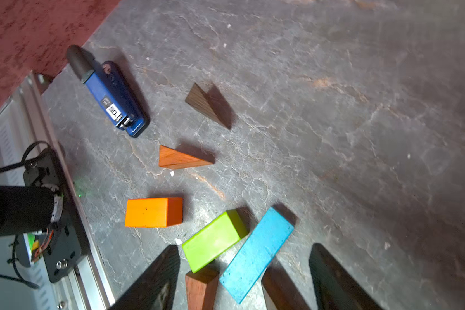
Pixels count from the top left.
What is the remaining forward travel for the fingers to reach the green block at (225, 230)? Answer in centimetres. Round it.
7 centimetres
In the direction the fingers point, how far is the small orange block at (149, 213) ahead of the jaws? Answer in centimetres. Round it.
10 centimetres
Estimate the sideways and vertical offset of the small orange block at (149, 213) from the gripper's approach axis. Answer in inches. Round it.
4 inches left, then 3 inches down
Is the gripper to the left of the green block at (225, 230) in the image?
no
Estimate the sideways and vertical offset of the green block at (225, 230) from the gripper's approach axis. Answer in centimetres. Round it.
2 centimetres left, then 6 centimetres down
